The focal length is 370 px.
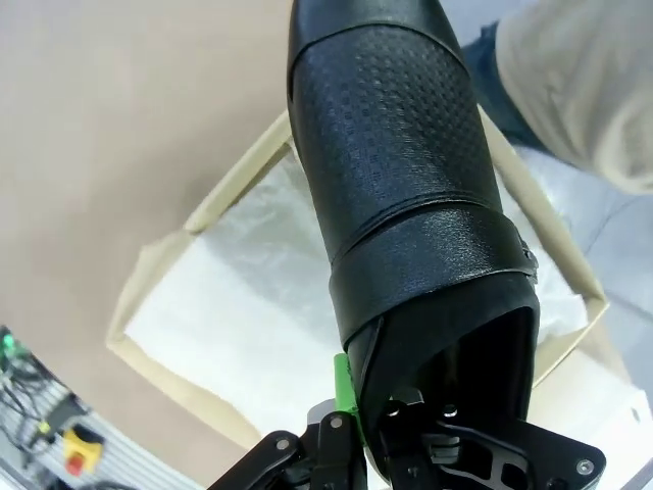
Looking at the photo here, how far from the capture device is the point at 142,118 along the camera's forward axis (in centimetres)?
32.6

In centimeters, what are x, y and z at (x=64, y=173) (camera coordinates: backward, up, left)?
(-33.3, 8.8, 29.5)

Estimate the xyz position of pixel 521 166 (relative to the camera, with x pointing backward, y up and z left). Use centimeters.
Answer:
(-23.9, 6.1, -13.9)

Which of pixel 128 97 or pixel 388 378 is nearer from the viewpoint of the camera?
pixel 388 378

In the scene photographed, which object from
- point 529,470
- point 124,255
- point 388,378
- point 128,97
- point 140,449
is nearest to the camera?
point 529,470

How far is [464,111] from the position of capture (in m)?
0.110

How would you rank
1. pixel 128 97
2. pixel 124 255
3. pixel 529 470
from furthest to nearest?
pixel 124 255, pixel 128 97, pixel 529 470

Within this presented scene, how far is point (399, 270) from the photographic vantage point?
9.6 cm

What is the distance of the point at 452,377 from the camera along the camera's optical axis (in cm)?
11.8

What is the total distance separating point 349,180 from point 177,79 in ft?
0.987

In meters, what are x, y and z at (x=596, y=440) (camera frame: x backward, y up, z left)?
(-0.405, -0.286, -0.404)

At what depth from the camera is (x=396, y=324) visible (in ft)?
0.312

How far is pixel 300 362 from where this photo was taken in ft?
1.078

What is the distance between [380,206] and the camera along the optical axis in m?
0.102

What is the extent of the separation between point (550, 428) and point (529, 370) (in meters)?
0.406

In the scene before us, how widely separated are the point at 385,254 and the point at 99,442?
787mm

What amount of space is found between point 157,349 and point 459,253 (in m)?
0.361

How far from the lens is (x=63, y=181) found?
33.5cm

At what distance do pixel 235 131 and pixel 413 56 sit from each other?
0.265m

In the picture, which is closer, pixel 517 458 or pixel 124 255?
pixel 517 458

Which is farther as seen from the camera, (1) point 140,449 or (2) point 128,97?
(1) point 140,449

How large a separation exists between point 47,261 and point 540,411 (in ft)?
2.202

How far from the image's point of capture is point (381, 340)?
97 millimetres
